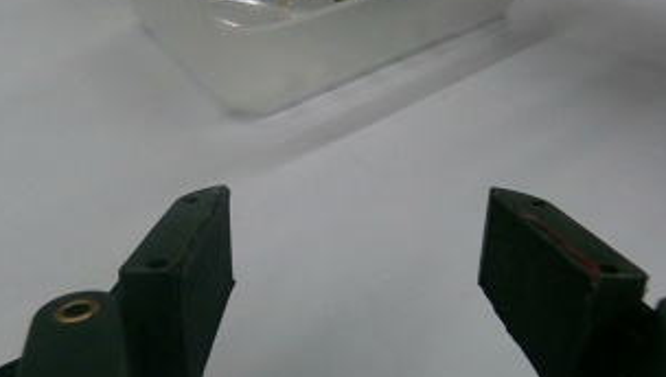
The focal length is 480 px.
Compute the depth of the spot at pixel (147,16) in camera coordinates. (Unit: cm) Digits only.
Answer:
26.1
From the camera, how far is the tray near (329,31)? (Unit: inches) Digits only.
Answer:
8.6
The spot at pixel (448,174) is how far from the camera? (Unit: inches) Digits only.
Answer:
8.6
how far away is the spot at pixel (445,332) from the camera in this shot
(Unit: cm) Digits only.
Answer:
16.7
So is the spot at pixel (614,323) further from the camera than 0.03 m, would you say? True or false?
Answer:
True
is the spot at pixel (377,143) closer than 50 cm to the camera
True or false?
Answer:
True
